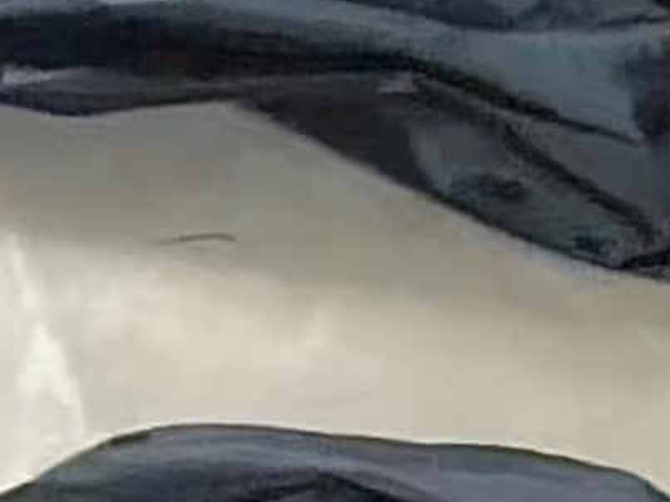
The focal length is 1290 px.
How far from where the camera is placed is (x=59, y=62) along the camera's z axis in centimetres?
54.3

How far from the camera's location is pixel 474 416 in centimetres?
49.8

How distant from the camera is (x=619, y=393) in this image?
1.665ft

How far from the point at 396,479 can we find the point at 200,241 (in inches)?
7.39

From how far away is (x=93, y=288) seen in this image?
0.525 metres

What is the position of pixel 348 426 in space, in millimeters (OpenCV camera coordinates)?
(5, 67, 489)

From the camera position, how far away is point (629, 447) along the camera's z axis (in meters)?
0.485

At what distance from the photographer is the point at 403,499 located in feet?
1.283

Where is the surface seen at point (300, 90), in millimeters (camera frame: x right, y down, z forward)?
(-14, -67, 549)

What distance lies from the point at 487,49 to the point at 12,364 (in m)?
0.227

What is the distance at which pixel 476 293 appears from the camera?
55.1 centimetres

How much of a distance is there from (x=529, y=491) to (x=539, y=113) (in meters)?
0.187

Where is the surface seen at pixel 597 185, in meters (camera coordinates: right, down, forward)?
(0.110, -0.027, 0.531)

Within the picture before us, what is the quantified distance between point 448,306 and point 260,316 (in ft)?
0.264

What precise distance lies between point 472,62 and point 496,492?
0.205 metres

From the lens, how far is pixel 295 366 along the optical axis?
50.8 centimetres

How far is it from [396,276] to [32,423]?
166 millimetres

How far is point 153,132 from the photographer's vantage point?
0.604m
